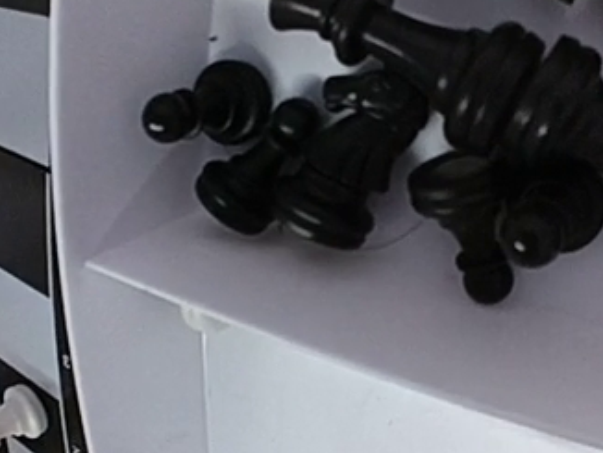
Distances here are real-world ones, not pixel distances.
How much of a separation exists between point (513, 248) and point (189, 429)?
97 mm

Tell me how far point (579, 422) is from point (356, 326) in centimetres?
3.5

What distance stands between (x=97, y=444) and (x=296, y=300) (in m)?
0.054

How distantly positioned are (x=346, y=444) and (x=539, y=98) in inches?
3.35

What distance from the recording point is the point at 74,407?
15.2 cm

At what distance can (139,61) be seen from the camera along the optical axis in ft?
0.335

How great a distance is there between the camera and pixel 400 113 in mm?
94

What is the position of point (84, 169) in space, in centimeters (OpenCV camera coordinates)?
(-3.5, -0.9, 9.8)

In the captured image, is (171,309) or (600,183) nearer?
(600,183)

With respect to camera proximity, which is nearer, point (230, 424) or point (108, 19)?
point (108, 19)

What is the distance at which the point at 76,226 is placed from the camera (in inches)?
3.93

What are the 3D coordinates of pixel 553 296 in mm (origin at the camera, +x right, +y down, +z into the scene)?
(40, 11, 95)

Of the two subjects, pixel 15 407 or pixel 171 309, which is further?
pixel 15 407

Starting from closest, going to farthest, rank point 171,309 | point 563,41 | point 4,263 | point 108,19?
point 563,41 → point 108,19 → point 171,309 → point 4,263

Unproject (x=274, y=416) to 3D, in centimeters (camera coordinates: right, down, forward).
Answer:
(-0.7, 4.2, 13.6)

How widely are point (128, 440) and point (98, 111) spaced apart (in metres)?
0.068

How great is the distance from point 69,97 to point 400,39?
0.164 ft

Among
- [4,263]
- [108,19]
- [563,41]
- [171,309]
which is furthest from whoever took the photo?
[4,263]

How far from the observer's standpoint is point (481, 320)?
93mm

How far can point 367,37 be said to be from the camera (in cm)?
8.6

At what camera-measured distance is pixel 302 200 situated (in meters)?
0.097

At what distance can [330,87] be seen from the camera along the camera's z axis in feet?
0.321

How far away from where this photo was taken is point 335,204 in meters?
0.098
